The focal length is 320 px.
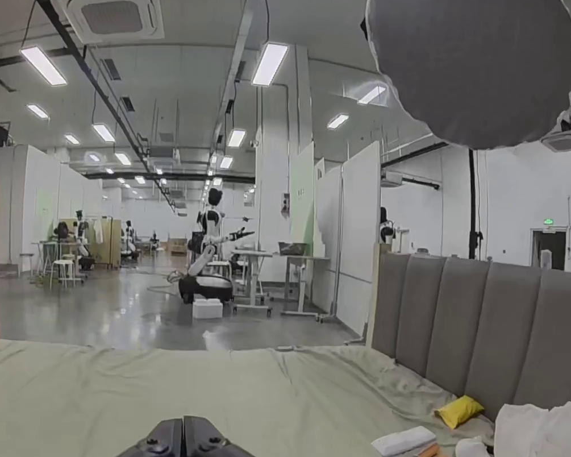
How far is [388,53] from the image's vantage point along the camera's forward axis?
1033 mm

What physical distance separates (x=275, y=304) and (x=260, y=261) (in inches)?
25.06

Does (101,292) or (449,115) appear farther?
(101,292)

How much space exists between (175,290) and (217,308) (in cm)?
174.7

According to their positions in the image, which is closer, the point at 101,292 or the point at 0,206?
the point at 101,292

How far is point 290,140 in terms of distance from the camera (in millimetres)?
6232

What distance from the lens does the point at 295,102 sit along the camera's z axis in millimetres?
6298

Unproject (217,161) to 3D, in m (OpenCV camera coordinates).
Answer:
(-1.481, -1.560, 7.236)

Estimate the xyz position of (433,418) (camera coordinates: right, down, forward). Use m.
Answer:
(0.369, 0.399, 0.620)

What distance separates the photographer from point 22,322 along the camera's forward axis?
242.4 centimetres

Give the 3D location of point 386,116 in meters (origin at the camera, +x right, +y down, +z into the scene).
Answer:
(2.624, -2.807, 7.823)

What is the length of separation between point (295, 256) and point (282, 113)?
3.520m

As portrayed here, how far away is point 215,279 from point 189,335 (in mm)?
1339

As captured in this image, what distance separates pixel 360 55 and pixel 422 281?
21.546 feet

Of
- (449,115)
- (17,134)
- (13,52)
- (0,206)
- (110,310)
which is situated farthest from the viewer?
(17,134)

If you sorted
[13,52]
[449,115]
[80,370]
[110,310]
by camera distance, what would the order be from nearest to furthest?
[80,370]
[449,115]
[110,310]
[13,52]

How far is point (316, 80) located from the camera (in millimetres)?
6727

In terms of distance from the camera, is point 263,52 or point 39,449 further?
point 263,52

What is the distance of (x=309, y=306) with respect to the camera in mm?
4178

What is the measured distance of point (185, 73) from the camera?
20.794 ft

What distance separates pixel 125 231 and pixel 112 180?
126.2 cm

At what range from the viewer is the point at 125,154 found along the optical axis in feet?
22.232

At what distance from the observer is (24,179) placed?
17.064 feet
